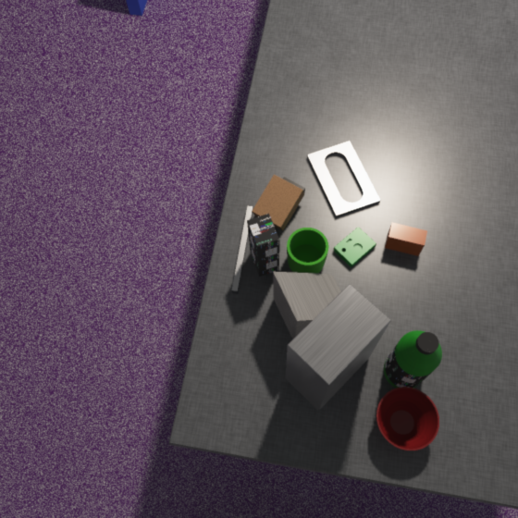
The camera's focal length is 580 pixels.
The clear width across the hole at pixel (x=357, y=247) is 1.7 cm.
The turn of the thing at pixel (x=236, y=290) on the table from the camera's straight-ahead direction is 13 deg.
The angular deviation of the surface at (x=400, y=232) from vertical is 90 deg.
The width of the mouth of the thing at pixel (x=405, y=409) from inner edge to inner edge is 9.3 cm.
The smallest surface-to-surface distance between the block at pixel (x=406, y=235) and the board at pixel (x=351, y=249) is 1.6 cm.
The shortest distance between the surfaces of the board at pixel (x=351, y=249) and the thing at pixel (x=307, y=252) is 2.0 cm.
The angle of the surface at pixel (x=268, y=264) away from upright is 0 deg.
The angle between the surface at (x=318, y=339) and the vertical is 90 deg.
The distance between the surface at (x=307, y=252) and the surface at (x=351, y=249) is 8.0 cm.
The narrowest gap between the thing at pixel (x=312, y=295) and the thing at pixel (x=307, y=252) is 0.8 cm.
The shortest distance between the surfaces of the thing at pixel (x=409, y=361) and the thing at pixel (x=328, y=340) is 2.7 cm.
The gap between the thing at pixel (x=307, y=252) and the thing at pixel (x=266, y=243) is 1.7 cm.
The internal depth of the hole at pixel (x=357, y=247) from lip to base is 0.3 cm.
